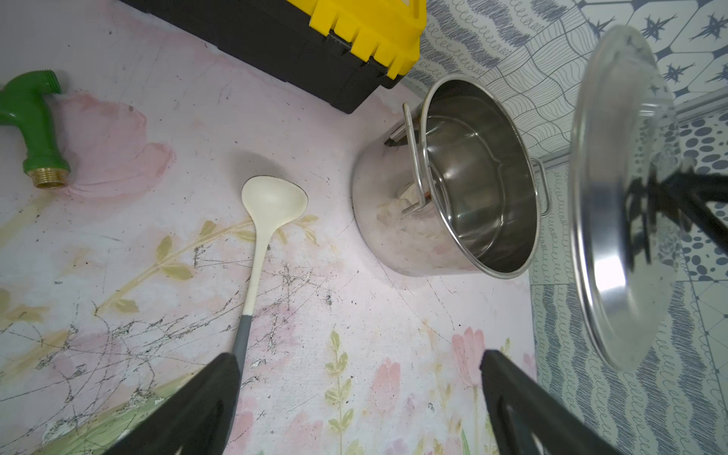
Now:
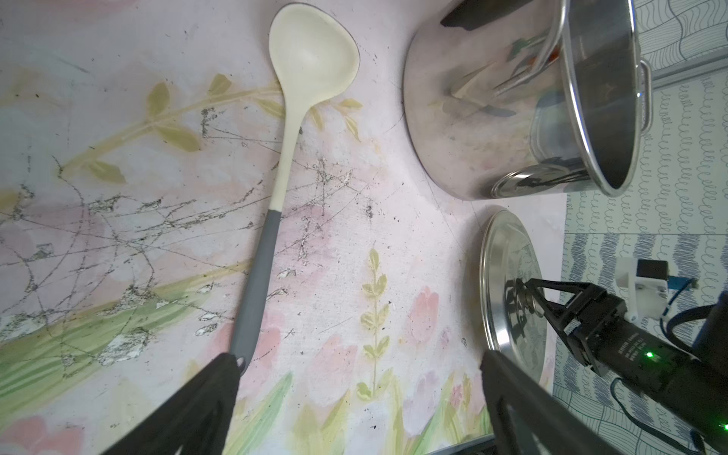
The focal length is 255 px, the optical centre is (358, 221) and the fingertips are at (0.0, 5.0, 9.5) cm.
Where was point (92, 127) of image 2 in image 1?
[119, 277]
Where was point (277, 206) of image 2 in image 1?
[249, 310]
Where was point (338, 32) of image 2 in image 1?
[290, 185]
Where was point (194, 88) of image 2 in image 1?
[189, 234]
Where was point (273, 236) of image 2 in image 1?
[246, 334]
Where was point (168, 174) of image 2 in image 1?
[168, 299]
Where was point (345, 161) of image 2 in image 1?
[306, 263]
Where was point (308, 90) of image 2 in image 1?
[273, 217]
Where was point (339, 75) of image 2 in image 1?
[296, 204]
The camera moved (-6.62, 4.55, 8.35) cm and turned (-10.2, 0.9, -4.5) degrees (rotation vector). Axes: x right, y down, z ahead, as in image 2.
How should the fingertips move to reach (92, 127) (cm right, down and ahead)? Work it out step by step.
Match in image 1: (119, 277)
Lens distortion: small, but non-square pixels can throw off triangulation
Depth ≈ 16.8 cm
Right of the camera ≈ -17.6 cm
Down from the camera ≈ -5.8 cm
From the fingertips = (right, down, depth) - fingertips = (-17.6, -5.8, 16.8) - (0.0, 5.0, 9.5) = (-17.6, -10.8, 7.3) cm
Between the fingers? no
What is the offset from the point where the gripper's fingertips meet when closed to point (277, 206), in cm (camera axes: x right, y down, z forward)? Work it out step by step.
Match in image 1: (249, 310)
Lens distortion: small, but non-square pixels can throw off triangulation
Depth ≈ 22.0 cm
Right of the camera = (x - centre x) × depth / focal length = (277 - 358) × 22.0 / 255 = -7.0 cm
Down from the camera = (y - centre y) × depth / focal length = (206 - 221) × 22.0 / 255 = -1.3 cm
From the fingertips = (right, down, depth) - fingertips = (-7.0, -1.3, 22.0) - (0.0, 5.0, 9.5) = (-7.0, -6.3, 12.5) cm
Between the fingers? no
